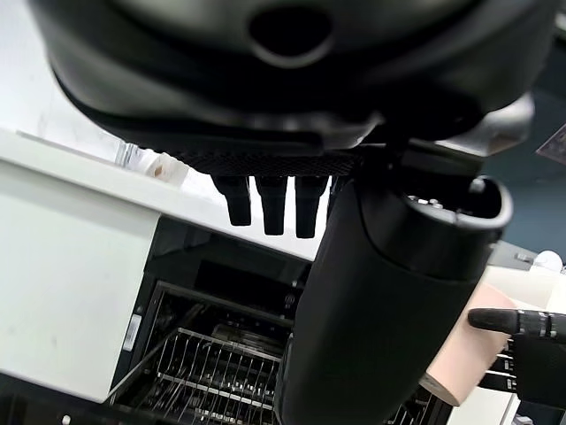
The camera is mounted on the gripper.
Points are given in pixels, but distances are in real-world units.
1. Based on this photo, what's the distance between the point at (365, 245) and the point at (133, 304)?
49.3 cm
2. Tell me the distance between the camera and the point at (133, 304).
44.5 cm
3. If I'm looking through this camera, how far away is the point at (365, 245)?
6.6 cm
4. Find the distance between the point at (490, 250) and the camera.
6.1 cm
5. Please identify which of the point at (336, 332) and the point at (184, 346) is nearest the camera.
the point at (336, 332)
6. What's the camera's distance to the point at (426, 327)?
7.1 cm
